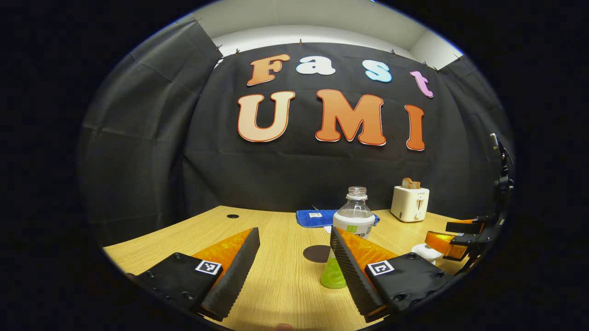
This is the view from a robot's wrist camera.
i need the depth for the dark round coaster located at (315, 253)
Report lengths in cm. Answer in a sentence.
The camera is separated from the dark round coaster located at (315, 253) by 31.8 centimeters.

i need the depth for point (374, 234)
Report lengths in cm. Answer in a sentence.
The camera is separated from point (374, 234) by 40.8 centimeters.

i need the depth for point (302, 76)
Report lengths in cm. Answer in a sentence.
The camera is separated from point (302, 76) by 67.2 centimeters.

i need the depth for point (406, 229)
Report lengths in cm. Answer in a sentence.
The camera is separated from point (406, 229) by 39.4 centimeters.

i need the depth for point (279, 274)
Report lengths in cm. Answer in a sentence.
The camera is separated from point (279, 274) by 22.7 centimeters.

